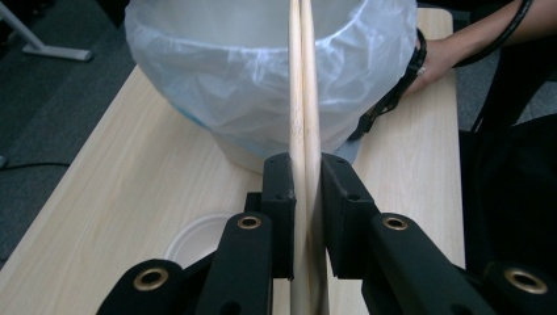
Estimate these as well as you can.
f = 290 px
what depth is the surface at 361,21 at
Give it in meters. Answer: 0.205 meters
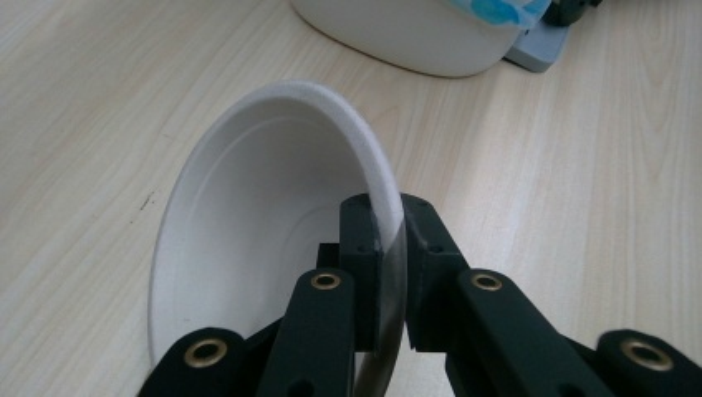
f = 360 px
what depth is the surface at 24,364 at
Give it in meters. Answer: 0.164 meters
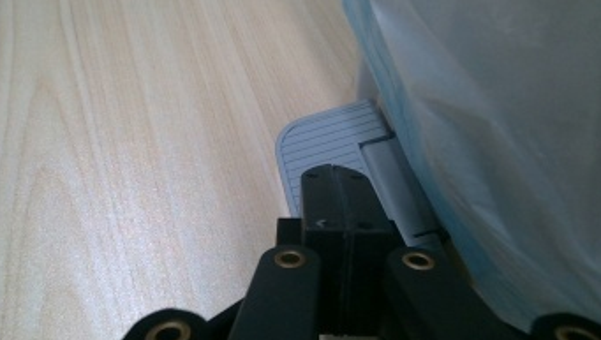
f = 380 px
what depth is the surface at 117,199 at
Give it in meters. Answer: 0.126 meters
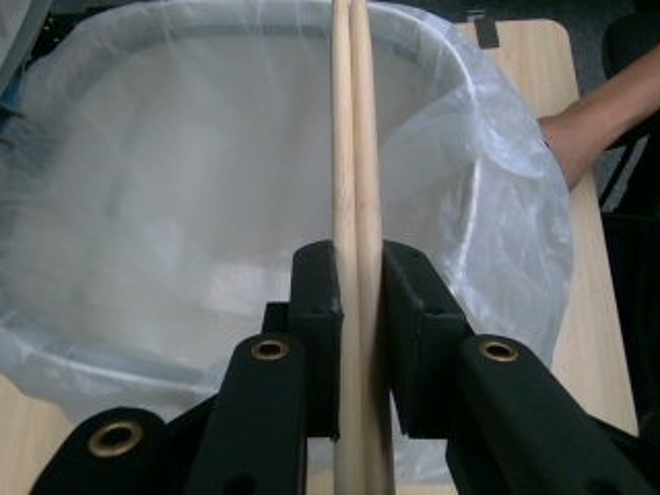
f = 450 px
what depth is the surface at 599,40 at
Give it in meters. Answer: 1.281 meters
